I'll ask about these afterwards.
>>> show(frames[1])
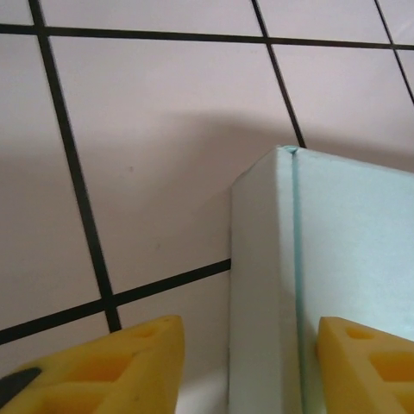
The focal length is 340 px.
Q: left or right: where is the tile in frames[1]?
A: left
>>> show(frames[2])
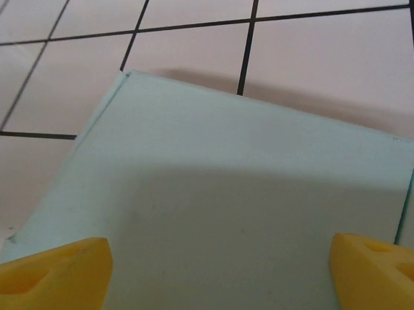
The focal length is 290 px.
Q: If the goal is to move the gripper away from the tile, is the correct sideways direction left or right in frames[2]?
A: left
